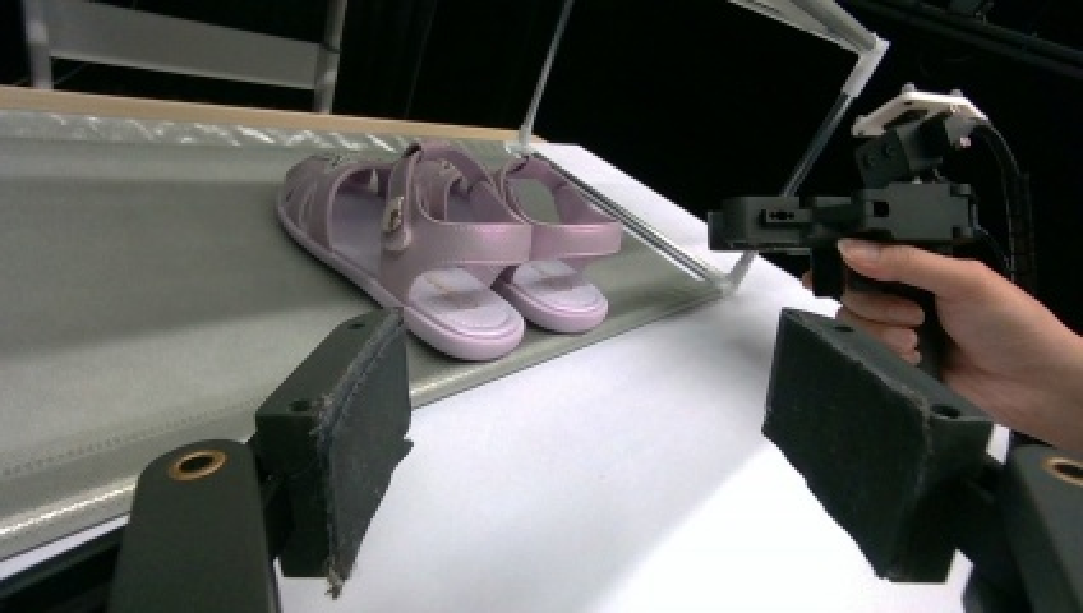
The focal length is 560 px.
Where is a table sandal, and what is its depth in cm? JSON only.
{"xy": [366, 213], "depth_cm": 32.1}
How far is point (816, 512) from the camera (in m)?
0.26
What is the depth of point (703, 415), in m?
0.29
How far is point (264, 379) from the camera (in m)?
0.21
